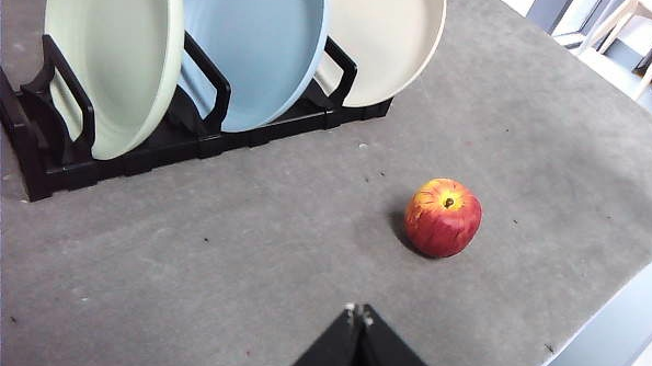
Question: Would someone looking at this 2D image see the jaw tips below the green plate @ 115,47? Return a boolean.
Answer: True

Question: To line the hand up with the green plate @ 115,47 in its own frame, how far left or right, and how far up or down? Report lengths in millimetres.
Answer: 208 millimetres to the left, 61 millimetres up

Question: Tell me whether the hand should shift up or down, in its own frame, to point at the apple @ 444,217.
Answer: Down

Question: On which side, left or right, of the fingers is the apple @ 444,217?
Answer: Right

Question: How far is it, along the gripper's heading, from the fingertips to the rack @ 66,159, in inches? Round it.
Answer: About 11 inches

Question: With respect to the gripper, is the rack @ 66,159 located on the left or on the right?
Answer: Left

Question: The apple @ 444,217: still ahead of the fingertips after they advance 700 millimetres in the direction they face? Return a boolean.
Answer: False

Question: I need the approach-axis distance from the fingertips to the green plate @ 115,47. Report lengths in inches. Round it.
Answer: About 13 inches

